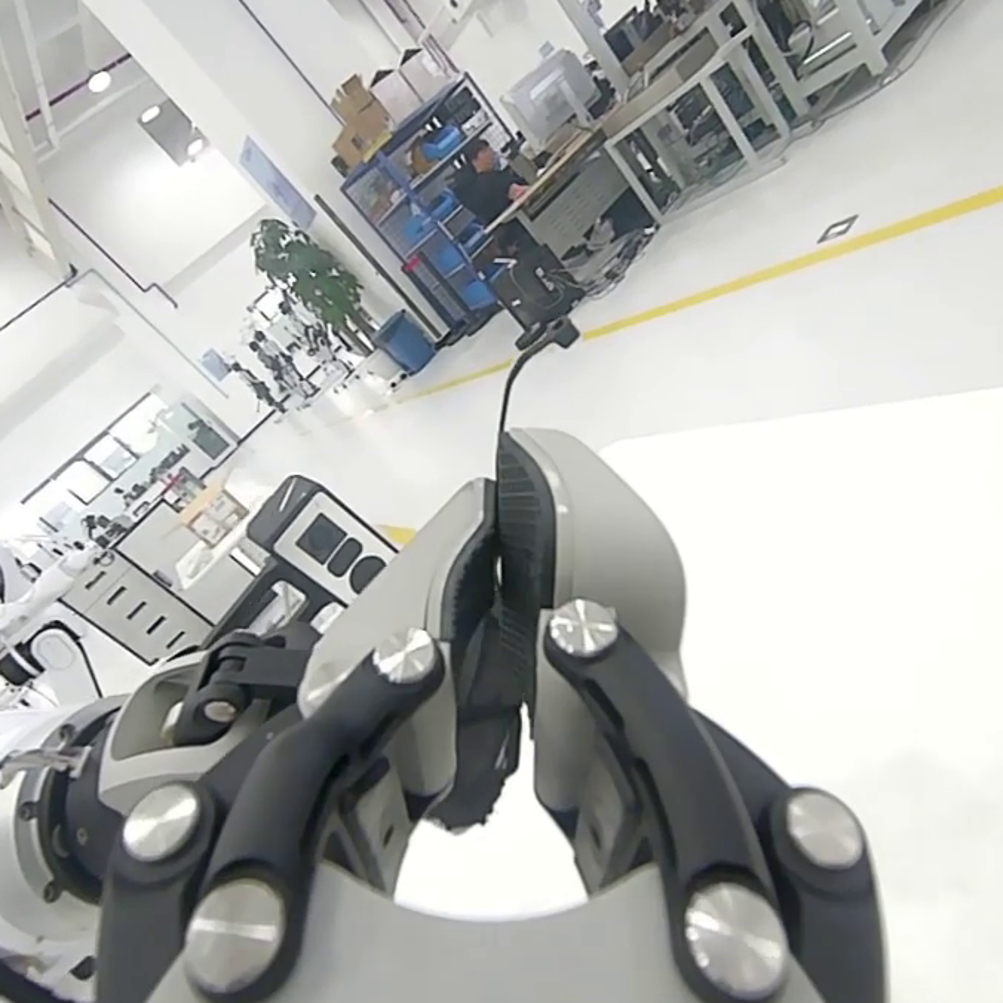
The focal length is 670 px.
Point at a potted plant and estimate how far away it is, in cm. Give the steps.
Position in the image: (291, 255)
Endpoints: (256, 228), (373, 329)
Apparent size = √((373 - 256)² + (329 - 228)²) = 155 px
True size ≈ 126.8 cm
Depth = focal length × true size / apparent size = 670 × 126.8 / 155 = 548.1 cm
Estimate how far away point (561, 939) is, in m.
0.060
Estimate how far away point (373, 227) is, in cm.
456.5
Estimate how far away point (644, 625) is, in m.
0.097
